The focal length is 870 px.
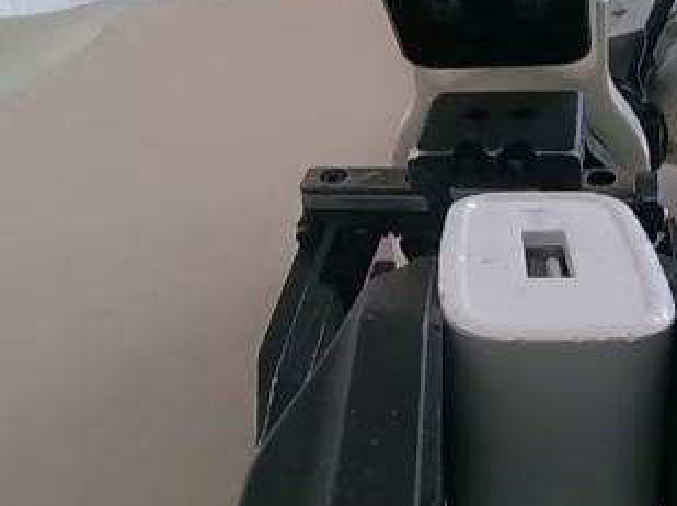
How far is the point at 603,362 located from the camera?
74 millimetres

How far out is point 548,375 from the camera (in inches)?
2.98

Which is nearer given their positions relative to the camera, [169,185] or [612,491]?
[612,491]

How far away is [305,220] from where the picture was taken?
0.190m

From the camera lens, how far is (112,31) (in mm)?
606

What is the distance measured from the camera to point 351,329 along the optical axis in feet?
0.264

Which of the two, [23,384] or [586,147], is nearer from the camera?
[586,147]

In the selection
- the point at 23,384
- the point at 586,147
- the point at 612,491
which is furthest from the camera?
the point at 23,384

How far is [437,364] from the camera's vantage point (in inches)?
2.92

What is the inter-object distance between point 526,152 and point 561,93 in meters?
0.020

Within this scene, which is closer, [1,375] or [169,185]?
[1,375]

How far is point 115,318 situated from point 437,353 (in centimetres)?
20.2

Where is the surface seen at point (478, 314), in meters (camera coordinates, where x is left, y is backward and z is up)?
(-0.013, -0.078, -0.006)

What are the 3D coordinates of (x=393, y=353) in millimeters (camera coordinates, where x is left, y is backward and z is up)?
(-5, -76, -9)

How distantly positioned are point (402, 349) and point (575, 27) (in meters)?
0.112

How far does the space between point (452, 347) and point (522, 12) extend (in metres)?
0.105

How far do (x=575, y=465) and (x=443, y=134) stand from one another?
0.355 ft

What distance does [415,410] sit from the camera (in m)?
0.069

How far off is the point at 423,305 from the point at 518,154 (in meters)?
0.100

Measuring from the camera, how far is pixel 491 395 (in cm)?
7.8

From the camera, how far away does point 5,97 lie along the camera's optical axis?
49.6 centimetres

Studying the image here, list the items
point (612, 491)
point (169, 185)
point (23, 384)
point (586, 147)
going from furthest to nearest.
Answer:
1. point (169, 185)
2. point (23, 384)
3. point (586, 147)
4. point (612, 491)

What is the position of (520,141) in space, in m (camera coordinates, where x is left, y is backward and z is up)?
(-0.037, -0.173, 0.023)
